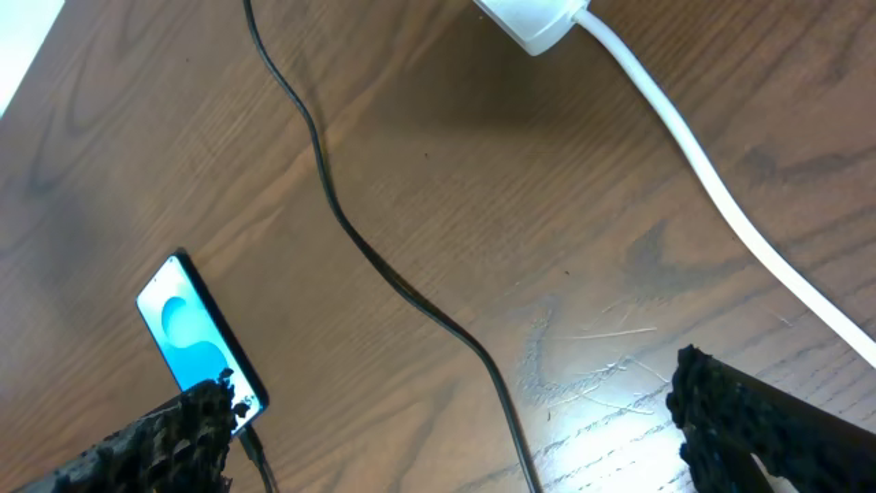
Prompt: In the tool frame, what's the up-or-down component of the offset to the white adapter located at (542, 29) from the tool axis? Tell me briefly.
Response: Estimate: 3.1 in up.

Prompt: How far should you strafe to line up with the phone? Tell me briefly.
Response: 8.4 in left, more or less.

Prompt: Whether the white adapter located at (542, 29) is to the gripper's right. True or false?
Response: True

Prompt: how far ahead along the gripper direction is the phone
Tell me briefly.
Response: 9.5 in.

